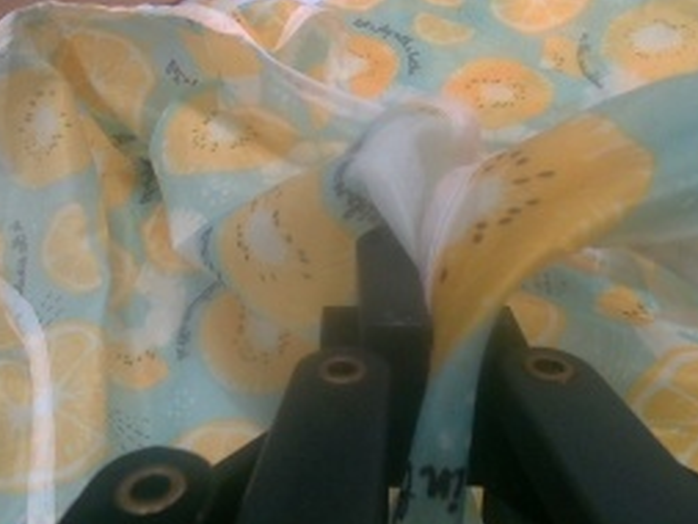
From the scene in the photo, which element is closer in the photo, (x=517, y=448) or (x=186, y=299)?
(x=517, y=448)

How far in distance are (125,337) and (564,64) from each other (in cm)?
21.5

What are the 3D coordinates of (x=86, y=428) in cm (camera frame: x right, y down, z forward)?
(-8.6, 5.5, 19.9)

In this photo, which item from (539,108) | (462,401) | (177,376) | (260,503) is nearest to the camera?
(260,503)

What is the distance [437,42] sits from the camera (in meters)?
0.28

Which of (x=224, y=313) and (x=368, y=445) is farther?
(x=224, y=313)

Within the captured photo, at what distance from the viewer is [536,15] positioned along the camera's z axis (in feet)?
0.92

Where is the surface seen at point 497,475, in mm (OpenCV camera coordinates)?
(18, 26, 73)

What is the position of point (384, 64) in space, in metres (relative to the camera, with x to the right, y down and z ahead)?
(0.017, -0.094, 0.283)

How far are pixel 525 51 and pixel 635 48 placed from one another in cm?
4.6

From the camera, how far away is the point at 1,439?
0.666 feet

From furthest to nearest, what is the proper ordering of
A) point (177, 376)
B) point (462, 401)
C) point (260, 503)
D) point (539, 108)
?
1. point (539, 108)
2. point (177, 376)
3. point (462, 401)
4. point (260, 503)

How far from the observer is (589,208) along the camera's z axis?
0.08m

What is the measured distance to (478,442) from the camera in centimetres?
7.8

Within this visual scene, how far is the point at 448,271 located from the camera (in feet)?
0.29

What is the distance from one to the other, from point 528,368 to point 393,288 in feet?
0.08

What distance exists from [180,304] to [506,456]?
0.17 metres

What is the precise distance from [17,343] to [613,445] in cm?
22.2

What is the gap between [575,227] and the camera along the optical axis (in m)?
0.08

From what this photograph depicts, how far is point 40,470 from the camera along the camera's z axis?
0.19 m

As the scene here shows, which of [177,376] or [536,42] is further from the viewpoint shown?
[536,42]

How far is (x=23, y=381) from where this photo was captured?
0.22 metres

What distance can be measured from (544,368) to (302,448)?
1.27 inches
